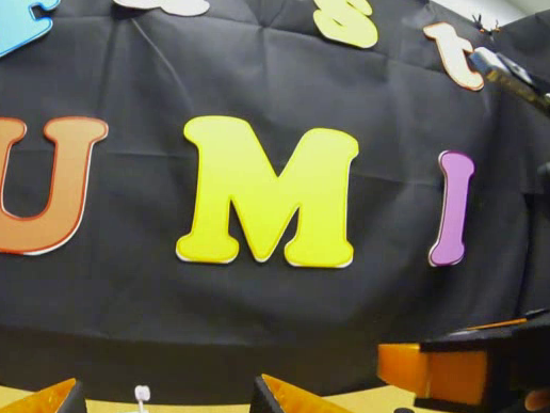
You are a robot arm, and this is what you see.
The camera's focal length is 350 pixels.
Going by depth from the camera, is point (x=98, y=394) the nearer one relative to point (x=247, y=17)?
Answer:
Yep
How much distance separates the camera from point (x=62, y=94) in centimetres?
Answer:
Around 54.5 cm
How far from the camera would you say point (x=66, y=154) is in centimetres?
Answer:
Around 53.0 cm
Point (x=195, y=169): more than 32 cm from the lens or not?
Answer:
Yep
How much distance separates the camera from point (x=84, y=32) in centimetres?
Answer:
Around 57.1 cm
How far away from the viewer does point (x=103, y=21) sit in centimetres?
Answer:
Around 58.7 cm
